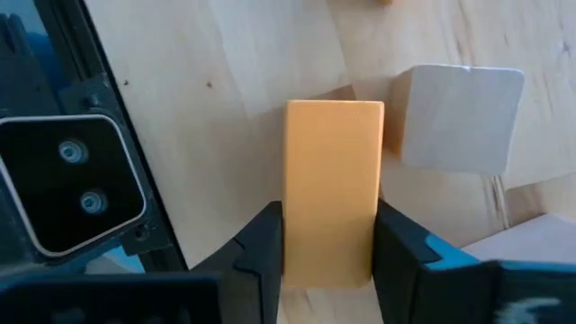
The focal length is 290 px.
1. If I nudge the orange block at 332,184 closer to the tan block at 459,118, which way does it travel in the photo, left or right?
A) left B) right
B
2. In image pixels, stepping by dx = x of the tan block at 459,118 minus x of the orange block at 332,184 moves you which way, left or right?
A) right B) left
A
